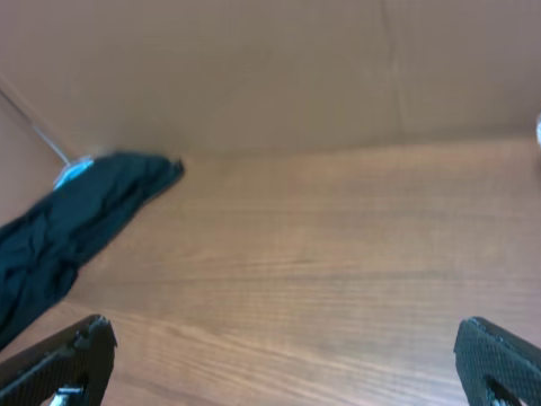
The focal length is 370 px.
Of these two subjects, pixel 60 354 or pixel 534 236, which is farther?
pixel 534 236

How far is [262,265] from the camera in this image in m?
0.498

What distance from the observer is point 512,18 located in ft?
1.414

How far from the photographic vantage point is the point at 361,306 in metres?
0.401

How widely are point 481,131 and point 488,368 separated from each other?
0.562 metres

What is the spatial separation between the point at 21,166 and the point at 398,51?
3.074 feet

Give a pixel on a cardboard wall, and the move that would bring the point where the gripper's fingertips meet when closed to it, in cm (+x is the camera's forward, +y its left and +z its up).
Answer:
[266, 68], offset (48.9, 0.9, 25.0)

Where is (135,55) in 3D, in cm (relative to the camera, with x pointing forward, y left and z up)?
(65.0, 23.7, 26.0)

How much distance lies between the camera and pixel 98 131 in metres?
0.848

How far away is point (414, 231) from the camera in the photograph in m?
0.455

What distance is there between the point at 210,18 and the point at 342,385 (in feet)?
1.711

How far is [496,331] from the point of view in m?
0.079

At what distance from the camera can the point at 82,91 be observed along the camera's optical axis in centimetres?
76.4

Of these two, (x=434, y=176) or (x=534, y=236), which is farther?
(x=434, y=176)

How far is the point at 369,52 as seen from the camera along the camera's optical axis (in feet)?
1.688

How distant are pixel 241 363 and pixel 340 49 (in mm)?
438

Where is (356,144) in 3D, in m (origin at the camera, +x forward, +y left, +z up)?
(0.637, -0.152, 0.102)
